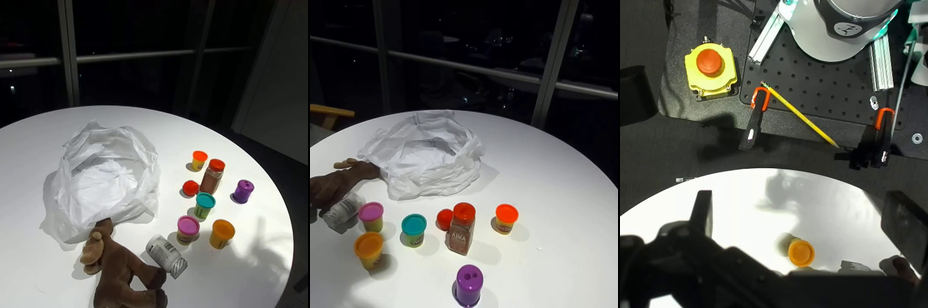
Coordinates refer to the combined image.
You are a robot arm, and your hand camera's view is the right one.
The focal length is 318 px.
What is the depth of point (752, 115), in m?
0.575
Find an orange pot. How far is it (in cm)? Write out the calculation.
Position in the image: (801, 252)
Endpoints: (787, 248), (813, 258)
Apparent size = √((813 − 787)² + (258 − 248)²) = 28 px
Actual size ≈ 5.2 cm
Distance from the camera = focal length × actual size ÷ apparent size = 318 × 5.2 ÷ 28 = 59.1 cm
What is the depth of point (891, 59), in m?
0.587
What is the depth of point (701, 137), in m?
1.507
